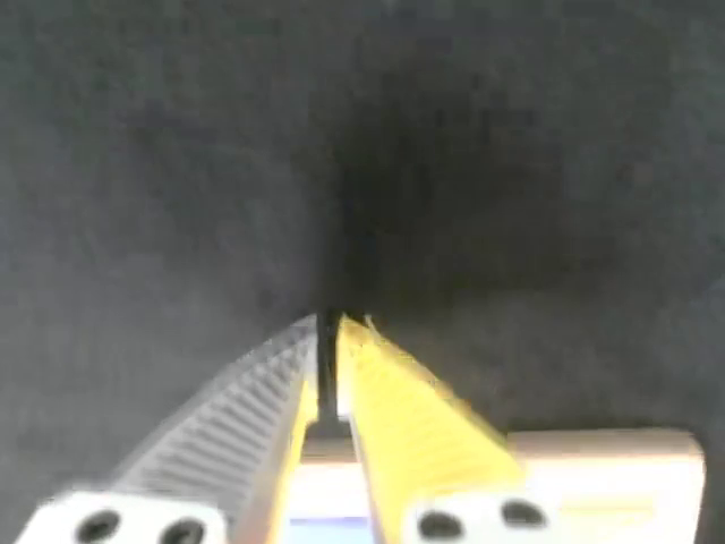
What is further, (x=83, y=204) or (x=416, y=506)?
(x=83, y=204)

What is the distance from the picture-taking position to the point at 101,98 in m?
0.099

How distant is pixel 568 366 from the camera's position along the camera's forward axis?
0.407 feet

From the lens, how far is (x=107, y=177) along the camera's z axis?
10.6cm

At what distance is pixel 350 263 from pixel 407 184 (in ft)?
0.072

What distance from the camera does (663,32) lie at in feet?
0.307

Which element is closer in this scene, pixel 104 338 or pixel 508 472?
pixel 508 472

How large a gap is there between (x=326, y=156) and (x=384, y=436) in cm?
5.6

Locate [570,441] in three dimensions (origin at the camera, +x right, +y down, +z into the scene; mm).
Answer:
(56, 45, 132)

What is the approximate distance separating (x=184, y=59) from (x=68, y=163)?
3.3 cm

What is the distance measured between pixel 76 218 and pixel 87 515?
6.4 centimetres

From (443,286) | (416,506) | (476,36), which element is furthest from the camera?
(443,286)

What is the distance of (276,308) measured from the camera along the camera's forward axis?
4.68 inches

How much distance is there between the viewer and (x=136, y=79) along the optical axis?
0.320ft

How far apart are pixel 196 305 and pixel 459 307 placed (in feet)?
0.199

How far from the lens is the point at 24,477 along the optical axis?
14.6cm

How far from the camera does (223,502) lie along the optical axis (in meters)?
0.077

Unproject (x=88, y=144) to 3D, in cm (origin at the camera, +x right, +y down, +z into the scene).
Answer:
(-5.2, -2.4, 10.3)

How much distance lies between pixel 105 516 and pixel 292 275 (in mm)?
59

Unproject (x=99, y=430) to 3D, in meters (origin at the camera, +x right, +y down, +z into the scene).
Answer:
(-0.066, 0.043, 0.136)

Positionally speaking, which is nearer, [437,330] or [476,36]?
[476,36]

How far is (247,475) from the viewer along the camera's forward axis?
0.084 metres

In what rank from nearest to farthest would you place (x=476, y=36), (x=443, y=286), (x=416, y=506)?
(x=416, y=506) < (x=476, y=36) < (x=443, y=286)
